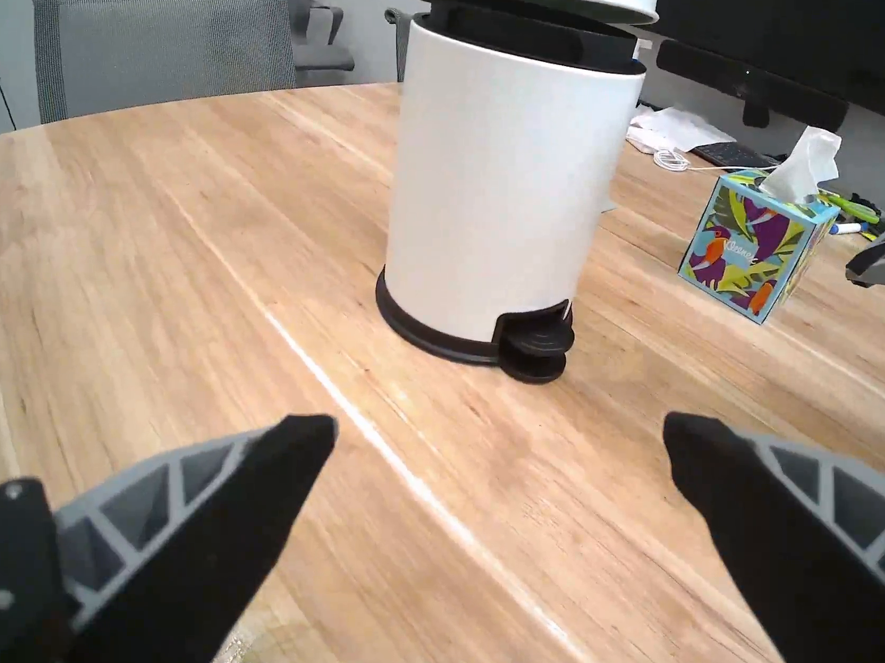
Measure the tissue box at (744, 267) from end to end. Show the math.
Actual size ≈ 12.7 cm
Endpoints: (727, 304), (776, 200)
Size in pixels = sqrt((776 - 727)^2 + (304 - 200)^2) = 115 px
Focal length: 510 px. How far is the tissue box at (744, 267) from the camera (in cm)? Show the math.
Distance from the camera = focal length * actual size / size in pixels = 510 * 12.7 / 115 = 56.3 cm
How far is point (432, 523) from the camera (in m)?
0.292
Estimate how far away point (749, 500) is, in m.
0.081
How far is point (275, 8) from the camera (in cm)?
90.0
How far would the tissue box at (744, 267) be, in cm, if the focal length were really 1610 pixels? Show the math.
Distance from the camera = focal length * actual size / size in pixels = 1610 * 12.7 / 115 = 177.8 cm
